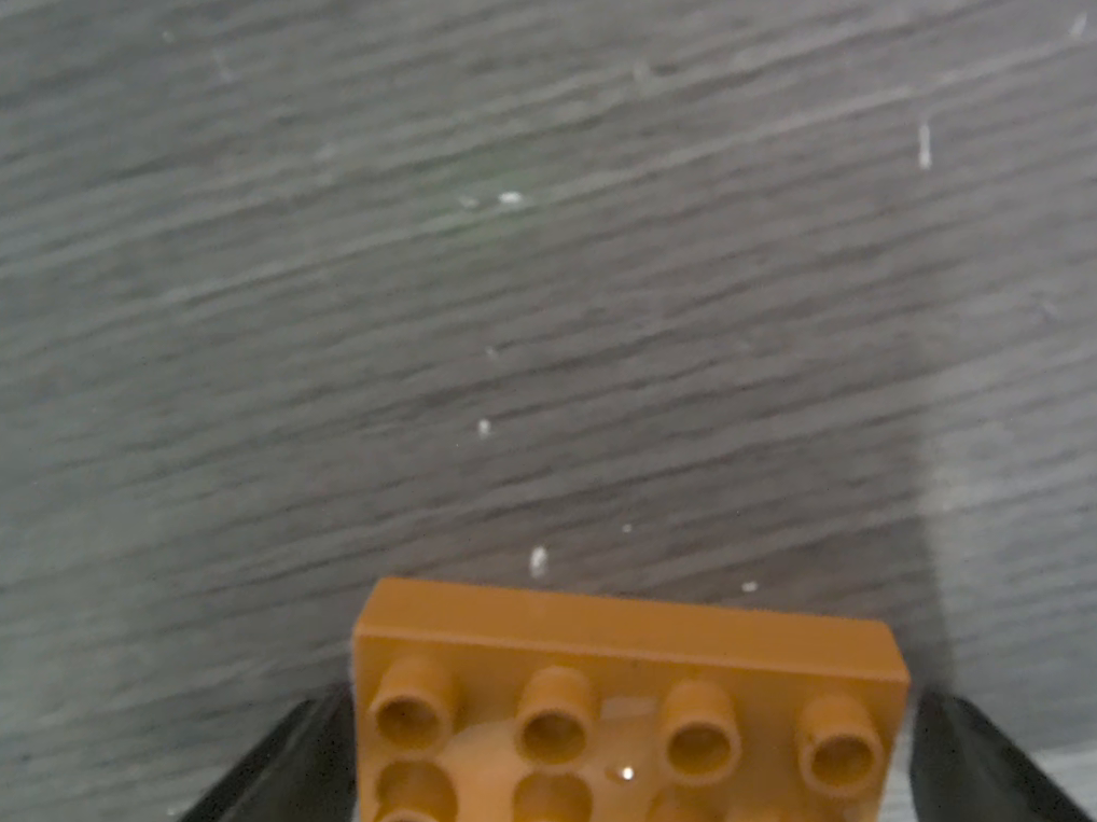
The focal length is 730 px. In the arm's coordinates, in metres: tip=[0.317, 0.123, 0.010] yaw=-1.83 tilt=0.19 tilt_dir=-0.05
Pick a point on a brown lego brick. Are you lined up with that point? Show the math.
Brown lego brick: at (623, 765)
Where the gripper would land: (662, 731)
Offset right in the image ≈ -0.004 m
Offset up in the image ≈ 0.004 m
Image right, in the arm's axes = (cos(yaw), sin(yaw)) = (cos(-1.83), sin(-1.83)) = (-0.256, -0.967)
Image up, in the arm's axes = (-sin(yaw), cos(yaw)) = (0.967, -0.256)
Move = offset right * image right + offset up * image up = -0.004 * (-0.256, -0.967) + 0.004 * (0.967, -0.256) = (0.005, 0.003) m
Goal = tip + move = (0.317, 0.123) + (0.005, 0.003) = (0.322, 0.126) m
Length of the move = sqrt(0.005^2 + 0.003^2) = 0.006 m
Lined up (within 0.02 m)? 0.006 < 0.02, so yes
